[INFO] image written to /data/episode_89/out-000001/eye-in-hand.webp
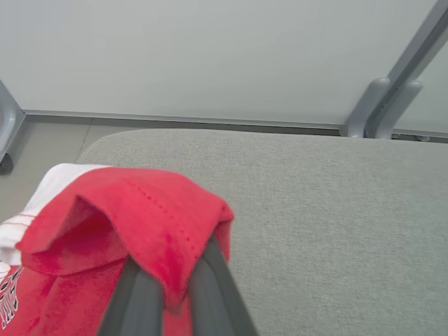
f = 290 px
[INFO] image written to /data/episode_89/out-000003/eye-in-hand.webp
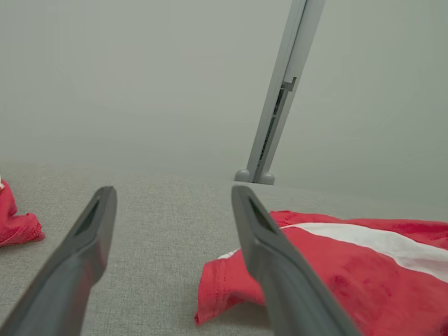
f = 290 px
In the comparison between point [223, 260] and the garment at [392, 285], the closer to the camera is point [223, 260].
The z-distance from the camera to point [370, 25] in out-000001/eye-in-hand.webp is 59 cm.
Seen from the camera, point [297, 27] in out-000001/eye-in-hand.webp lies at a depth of 59 cm.
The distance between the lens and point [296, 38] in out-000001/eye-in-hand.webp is 61 cm.
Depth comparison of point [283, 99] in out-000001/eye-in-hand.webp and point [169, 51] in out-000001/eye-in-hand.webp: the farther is point [283, 99] in out-000001/eye-in-hand.webp.
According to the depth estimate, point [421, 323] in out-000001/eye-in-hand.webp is 29 cm from the camera.
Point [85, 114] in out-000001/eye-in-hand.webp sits 81 cm from the camera.
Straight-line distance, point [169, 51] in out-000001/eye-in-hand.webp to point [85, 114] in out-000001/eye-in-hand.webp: 35 cm.
